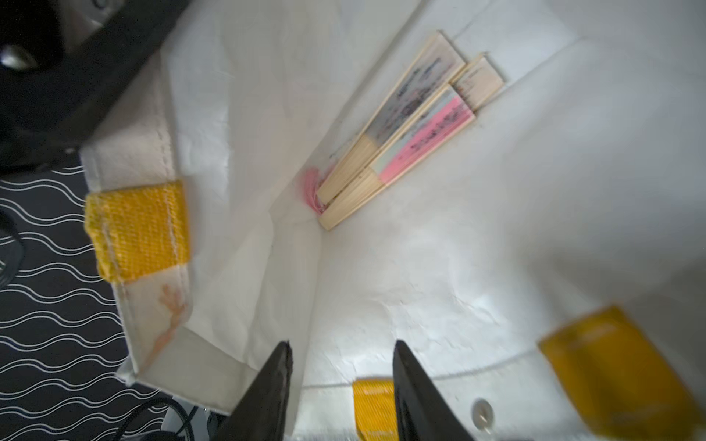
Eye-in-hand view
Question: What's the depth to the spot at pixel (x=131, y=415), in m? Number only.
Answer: 0.532

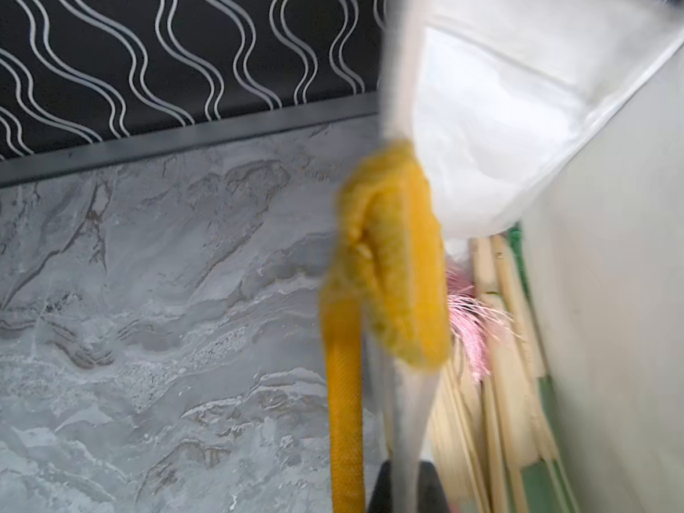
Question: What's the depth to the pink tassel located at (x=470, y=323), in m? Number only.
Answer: 0.251

